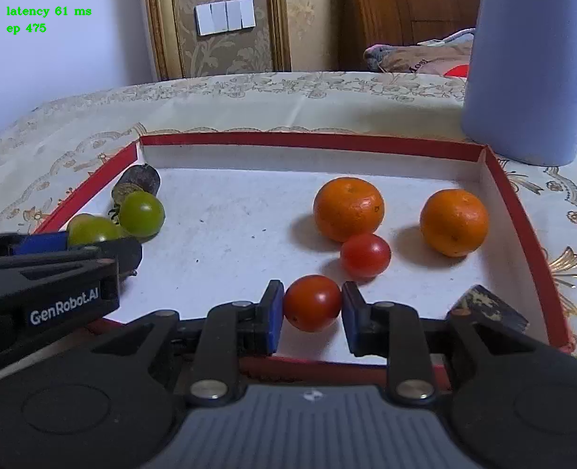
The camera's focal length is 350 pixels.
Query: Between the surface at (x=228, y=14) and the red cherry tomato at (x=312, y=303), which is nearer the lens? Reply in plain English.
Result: Between the red cherry tomato at (x=312, y=303) and the surface at (x=228, y=14), the one closer to the camera is the red cherry tomato at (x=312, y=303).
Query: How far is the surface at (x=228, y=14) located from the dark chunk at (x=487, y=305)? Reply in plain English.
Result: The surface at (x=228, y=14) and the dark chunk at (x=487, y=305) sit about 99 cm from each other.
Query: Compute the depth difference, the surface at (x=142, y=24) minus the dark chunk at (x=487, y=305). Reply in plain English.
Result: The depth gap between the dark chunk at (x=487, y=305) and the farther surface at (x=142, y=24) is 68 cm.
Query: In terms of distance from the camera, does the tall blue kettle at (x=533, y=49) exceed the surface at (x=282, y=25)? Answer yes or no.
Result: No
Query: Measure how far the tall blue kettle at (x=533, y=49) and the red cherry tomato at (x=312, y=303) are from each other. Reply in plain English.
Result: From the tall blue kettle at (x=533, y=49) to the red cherry tomato at (x=312, y=303) it is 31 cm.
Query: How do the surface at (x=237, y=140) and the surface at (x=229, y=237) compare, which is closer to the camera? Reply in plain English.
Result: Comparing how far the surface at (x=237, y=140) and the surface at (x=229, y=237) are from the camera, the nearer is the surface at (x=229, y=237).
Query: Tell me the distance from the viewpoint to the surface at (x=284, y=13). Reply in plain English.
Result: The z-distance from the camera to the surface at (x=284, y=13) is 92 cm.
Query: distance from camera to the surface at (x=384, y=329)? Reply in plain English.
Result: The surface at (x=384, y=329) sits 10 cm from the camera.
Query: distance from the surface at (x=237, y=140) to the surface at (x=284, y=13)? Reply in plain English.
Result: In the real scene, the surface at (x=237, y=140) and the surface at (x=284, y=13) are separated by 86 cm, point to point.
